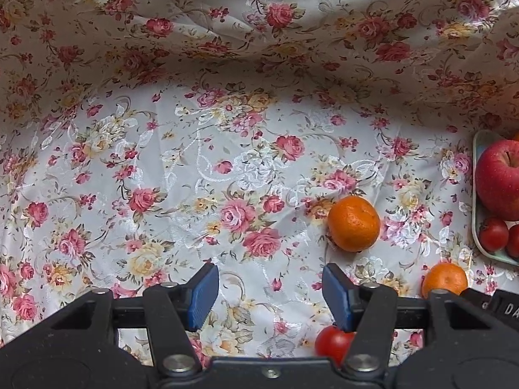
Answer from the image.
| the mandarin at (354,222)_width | 1.6in |
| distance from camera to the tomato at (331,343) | 8.0in |
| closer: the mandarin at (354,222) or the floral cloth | the mandarin |
